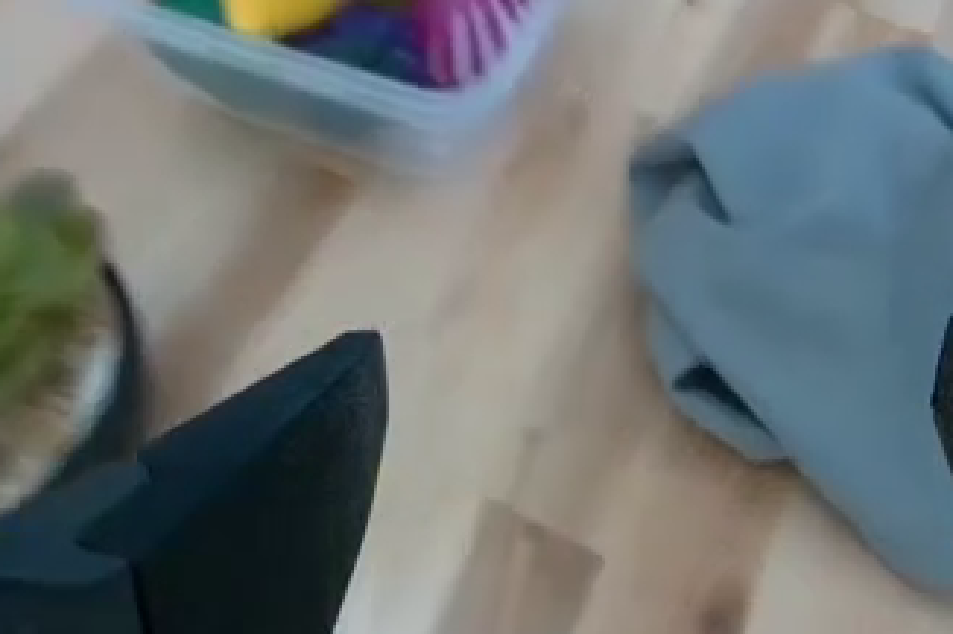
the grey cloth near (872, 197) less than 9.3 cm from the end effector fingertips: nope
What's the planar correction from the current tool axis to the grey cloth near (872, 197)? right 8.4 cm, then down 4.4 cm
